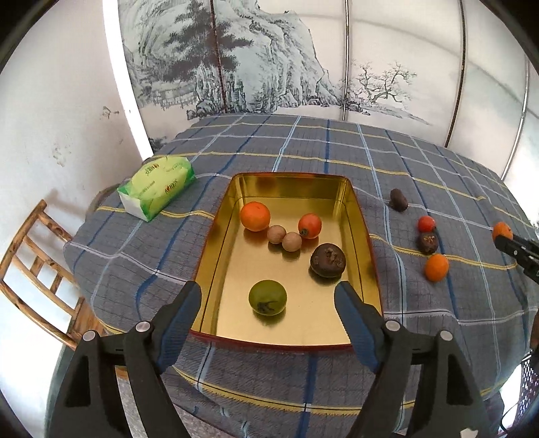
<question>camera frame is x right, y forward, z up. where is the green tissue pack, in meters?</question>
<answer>(-0.188, 0.319, 0.085)</answer>
